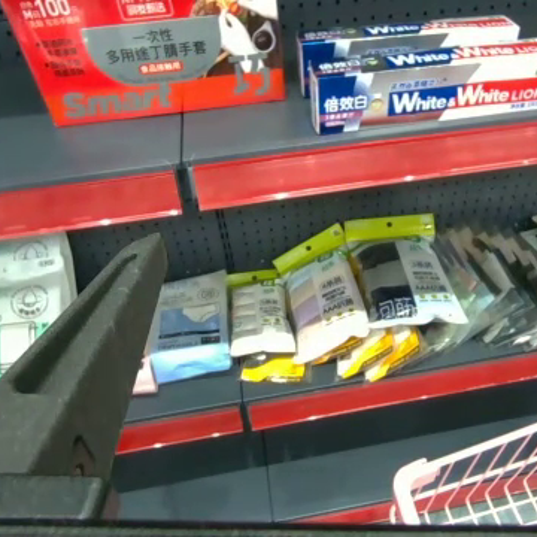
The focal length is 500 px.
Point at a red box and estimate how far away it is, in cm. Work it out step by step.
Pixel: (130, 58)
Edges: (29, 62), (282, 62)
Size in the image = 282 - 29 = 253 px
Real size ~ 23.5 cm
Depth = focal length * real size / size in the image = 500 * 23.5 / 253 = 46.4 cm
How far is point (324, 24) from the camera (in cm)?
65.5
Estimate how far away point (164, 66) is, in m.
0.481
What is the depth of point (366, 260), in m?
0.794
